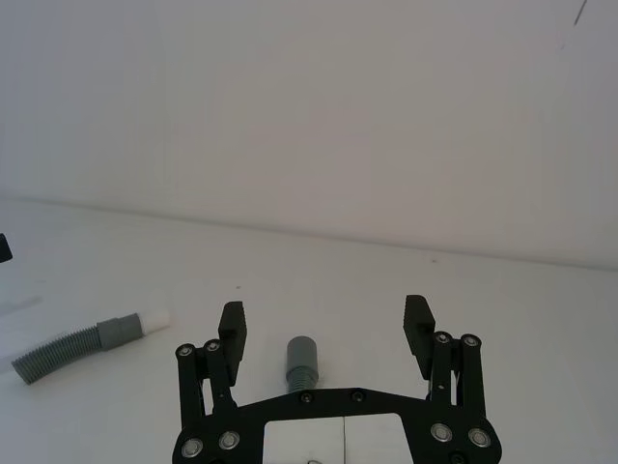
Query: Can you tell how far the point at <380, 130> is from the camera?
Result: 0.517 metres
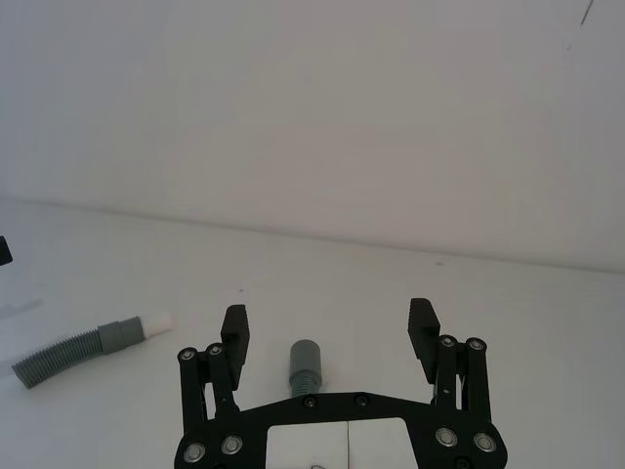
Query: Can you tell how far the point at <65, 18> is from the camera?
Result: 0.513 metres
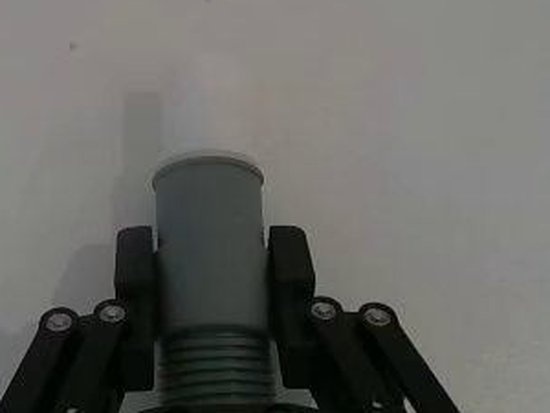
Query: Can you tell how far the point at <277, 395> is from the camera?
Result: 0.164 metres
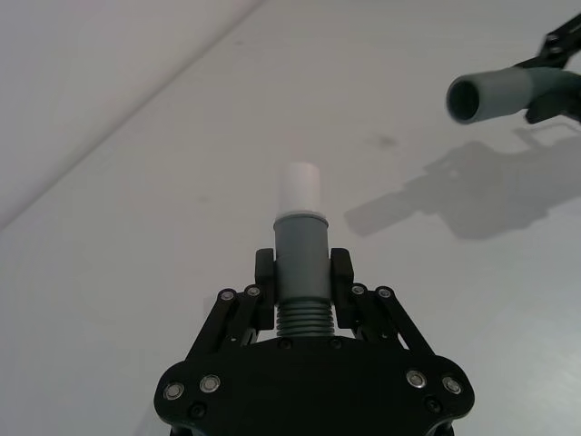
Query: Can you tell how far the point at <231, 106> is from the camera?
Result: 0.436 metres
